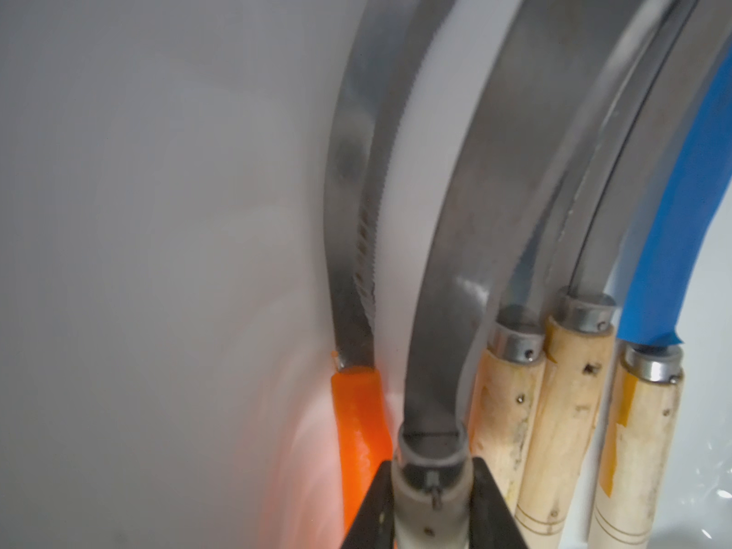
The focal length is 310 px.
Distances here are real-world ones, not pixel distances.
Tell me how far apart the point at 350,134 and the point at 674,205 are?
0.322ft

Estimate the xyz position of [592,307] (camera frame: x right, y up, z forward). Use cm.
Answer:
(7.1, -0.9, 8.6)

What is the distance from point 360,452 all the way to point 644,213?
115 mm

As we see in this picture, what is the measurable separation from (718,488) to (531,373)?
0.177 m

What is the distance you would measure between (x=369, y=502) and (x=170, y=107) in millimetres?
99

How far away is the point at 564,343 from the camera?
91mm

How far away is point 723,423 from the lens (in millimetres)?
126

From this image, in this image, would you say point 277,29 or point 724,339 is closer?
point 277,29

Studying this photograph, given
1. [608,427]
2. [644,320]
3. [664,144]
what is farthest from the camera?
[608,427]

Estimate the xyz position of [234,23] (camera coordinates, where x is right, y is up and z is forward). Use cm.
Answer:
(-2.8, 5.2, 7.7)

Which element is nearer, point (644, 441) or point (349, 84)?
point (349, 84)

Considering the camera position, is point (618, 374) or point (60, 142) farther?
point (618, 374)

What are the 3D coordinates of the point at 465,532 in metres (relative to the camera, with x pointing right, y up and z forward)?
(0.024, -0.060, 0.070)

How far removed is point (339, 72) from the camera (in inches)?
3.13

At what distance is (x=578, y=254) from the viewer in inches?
3.38

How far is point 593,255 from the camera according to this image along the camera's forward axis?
0.084m

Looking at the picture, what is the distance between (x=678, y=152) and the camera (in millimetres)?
77

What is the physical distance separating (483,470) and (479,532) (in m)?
0.013

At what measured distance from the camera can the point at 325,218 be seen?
90 millimetres

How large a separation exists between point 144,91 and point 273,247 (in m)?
0.042

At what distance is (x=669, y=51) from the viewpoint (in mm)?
64

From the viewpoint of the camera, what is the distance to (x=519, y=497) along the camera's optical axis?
0.358 feet

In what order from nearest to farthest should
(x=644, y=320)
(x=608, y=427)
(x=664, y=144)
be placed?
(x=664, y=144)
(x=644, y=320)
(x=608, y=427)
